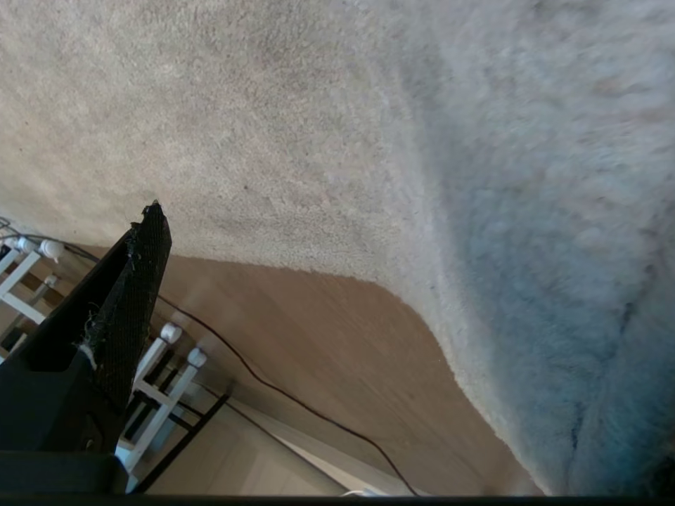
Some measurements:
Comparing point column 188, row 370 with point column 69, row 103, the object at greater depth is point column 188, row 370.
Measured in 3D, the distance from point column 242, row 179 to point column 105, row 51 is 13 centimeters.
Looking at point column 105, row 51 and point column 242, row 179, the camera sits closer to point column 105, row 51.
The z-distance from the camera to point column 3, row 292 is 86 centimeters.
